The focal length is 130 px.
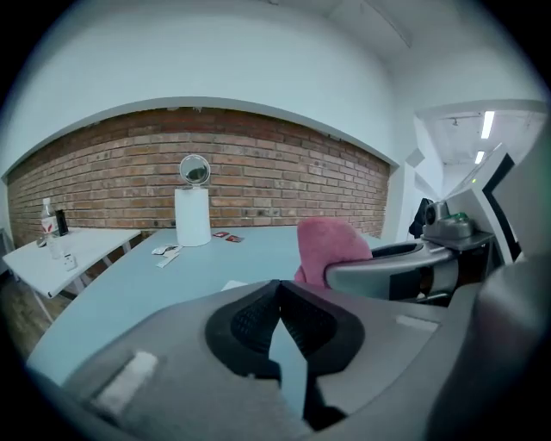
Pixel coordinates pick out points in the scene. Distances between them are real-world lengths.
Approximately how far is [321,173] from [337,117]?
407 mm

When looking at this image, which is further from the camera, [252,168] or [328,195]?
[328,195]

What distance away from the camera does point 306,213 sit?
35.23 inches

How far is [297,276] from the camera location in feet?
0.420

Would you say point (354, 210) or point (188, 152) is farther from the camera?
point (354, 210)

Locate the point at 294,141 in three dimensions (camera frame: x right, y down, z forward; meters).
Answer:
(0.102, -0.479, 0.780)

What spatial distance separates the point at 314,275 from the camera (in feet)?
0.380

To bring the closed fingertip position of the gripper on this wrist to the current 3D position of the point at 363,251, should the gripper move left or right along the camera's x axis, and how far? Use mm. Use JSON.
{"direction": "right", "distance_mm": 69}

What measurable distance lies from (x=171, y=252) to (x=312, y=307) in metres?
0.488

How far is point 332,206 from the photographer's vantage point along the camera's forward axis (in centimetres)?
96.8

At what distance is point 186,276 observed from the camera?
0.273m

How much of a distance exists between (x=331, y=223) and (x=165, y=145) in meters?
0.878

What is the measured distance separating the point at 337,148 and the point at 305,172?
1.212 ft

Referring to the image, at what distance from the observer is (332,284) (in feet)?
0.326

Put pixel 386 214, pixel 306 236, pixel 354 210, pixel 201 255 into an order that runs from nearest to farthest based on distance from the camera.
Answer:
pixel 306 236
pixel 201 255
pixel 354 210
pixel 386 214

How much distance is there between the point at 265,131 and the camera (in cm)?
70.9

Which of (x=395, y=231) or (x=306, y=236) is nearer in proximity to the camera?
(x=306, y=236)

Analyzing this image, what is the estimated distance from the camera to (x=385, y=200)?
124.5 cm

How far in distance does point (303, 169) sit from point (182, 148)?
74.3 cm

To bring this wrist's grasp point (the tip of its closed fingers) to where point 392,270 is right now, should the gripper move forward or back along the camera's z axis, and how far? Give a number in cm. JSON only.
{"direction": "back", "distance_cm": 4.5}

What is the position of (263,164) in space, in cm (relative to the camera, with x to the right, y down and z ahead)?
(-9.0, -30.3, 73.9)

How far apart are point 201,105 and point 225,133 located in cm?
20.9

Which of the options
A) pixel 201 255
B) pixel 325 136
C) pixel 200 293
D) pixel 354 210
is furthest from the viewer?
pixel 354 210

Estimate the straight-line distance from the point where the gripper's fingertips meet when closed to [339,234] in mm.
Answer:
63

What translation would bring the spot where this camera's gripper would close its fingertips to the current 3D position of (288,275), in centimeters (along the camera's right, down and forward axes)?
(2.0, 10.4, 21.3)

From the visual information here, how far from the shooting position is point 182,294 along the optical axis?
214 millimetres

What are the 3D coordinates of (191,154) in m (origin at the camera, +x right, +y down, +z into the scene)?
(-0.471, -0.330, 0.595)
